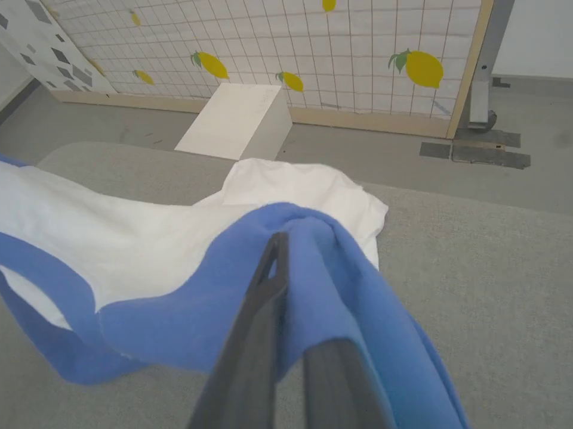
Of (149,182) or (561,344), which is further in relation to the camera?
(149,182)

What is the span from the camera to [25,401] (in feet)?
0.981

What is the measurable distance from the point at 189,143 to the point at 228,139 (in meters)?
0.124

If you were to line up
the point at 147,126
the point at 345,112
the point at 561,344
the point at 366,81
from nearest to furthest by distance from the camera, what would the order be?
the point at 561,344, the point at 366,81, the point at 345,112, the point at 147,126

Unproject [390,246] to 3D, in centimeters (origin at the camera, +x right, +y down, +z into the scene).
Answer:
(10.6, 3.3, 30.2)

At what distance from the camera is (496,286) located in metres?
0.262

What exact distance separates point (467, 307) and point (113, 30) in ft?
3.851

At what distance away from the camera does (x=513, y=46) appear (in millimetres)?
719

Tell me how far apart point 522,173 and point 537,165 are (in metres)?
0.044

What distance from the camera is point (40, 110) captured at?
1.544m

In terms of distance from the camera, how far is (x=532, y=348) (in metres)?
0.231

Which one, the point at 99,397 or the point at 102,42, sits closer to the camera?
the point at 99,397

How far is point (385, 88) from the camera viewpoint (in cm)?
74.3

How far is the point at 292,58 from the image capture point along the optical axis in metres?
0.768

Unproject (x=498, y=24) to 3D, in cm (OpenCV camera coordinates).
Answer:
(49.2, -44.2, 67.2)

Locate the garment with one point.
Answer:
(122, 244)

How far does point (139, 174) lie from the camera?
0.456m

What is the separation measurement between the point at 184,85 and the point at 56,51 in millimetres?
598
